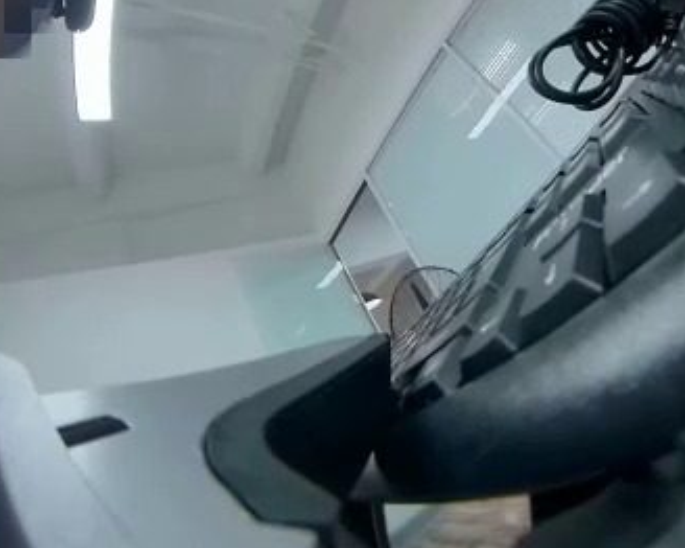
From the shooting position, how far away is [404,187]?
1.886 metres

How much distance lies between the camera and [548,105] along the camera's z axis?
1.007 meters

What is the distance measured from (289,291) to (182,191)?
1338mm

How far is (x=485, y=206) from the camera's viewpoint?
1433 millimetres

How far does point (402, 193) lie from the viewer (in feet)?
6.296

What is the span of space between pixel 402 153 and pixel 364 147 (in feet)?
1.167

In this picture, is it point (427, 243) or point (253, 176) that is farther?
point (253, 176)

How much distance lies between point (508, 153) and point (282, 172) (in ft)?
7.878

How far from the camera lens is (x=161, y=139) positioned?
247.1cm

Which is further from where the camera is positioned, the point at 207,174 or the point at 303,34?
the point at 207,174

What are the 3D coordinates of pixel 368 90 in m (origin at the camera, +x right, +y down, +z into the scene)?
(0.118, -1.211, 1.906)

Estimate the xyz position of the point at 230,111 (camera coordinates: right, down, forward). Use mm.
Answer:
(-998, -1268, 2472)

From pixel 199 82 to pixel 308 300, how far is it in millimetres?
1842

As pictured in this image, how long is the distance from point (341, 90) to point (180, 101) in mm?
1256

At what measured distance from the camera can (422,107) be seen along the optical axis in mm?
1587

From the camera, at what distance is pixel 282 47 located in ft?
6.631

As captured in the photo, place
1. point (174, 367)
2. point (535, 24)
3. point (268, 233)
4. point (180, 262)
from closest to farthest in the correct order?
point (535, 24), point (174, 367), point (180, 262), point (268, 233)

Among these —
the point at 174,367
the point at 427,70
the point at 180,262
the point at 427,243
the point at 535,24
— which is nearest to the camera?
the point at 535,24

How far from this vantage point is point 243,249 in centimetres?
269.9

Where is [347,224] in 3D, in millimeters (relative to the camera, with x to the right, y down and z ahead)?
(34, -395, 2619)

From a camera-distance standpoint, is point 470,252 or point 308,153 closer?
point 470,252

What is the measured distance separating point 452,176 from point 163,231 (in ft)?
7.714

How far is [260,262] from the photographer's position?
268.0cm
